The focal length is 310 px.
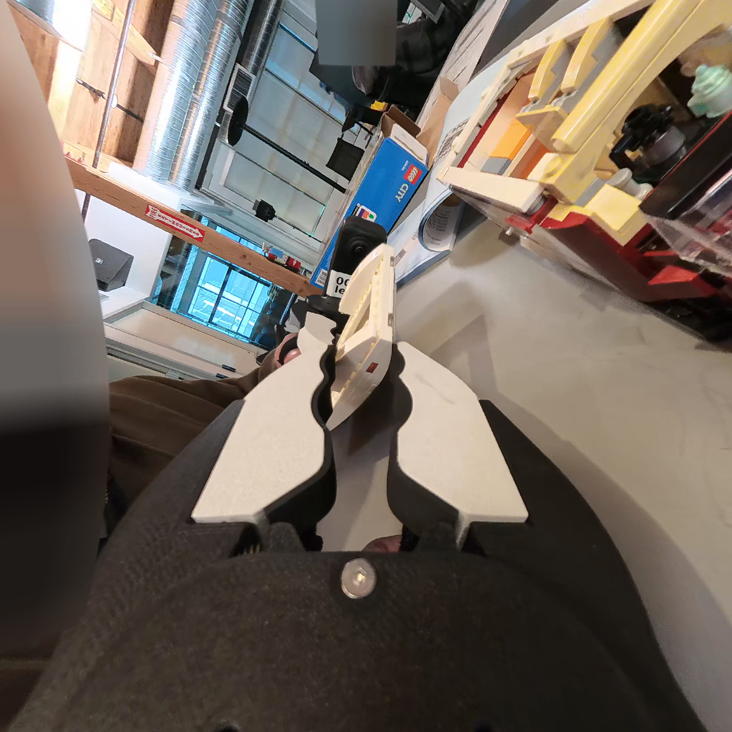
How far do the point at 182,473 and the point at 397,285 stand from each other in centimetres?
33.1

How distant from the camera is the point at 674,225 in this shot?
0.063m

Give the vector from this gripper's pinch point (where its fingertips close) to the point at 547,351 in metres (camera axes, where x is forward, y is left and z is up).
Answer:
(0.005, -0.089, -0.001)

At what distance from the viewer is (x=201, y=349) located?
3.684 metres

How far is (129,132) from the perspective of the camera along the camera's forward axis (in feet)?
13.269

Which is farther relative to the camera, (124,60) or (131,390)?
(124,60)

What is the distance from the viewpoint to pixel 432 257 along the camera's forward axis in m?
0.297

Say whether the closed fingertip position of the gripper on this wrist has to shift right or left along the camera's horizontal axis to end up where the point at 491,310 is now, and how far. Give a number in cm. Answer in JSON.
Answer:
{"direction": "right", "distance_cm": 8.2}

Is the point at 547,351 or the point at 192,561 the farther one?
the point at 547,351

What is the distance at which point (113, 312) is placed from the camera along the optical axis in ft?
10.845

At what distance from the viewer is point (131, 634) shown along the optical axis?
0.144 ft

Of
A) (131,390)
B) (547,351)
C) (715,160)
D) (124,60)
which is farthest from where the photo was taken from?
(124,60)

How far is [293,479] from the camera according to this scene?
7.0 centimetres

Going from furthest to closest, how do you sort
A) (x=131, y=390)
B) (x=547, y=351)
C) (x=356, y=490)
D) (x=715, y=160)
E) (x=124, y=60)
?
(x=124, y=60) > (x=131, y=390) > (x=356, y=490) > (x=547, y=351) > (x=715, y=160)

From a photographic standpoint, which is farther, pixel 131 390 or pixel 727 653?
pixel 131 390

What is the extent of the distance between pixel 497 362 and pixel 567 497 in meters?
0.118

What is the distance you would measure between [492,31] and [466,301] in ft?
1.561

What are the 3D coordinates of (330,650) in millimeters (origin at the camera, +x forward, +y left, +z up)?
(42, 5, -39)

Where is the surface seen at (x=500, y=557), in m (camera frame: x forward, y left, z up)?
(0.056, -0.024, -0.035)

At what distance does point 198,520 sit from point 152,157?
17.023 feet

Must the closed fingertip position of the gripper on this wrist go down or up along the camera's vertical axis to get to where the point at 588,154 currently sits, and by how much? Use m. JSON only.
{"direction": "up", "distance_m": 0.048}

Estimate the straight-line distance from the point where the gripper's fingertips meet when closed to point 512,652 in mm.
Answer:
115

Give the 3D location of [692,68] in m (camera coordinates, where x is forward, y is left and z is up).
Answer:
(0.079, -0.084, 0.077)

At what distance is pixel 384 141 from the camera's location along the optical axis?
0.415 metres

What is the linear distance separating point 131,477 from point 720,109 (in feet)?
1.395

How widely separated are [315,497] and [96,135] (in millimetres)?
5390

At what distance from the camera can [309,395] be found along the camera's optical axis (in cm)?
9.6
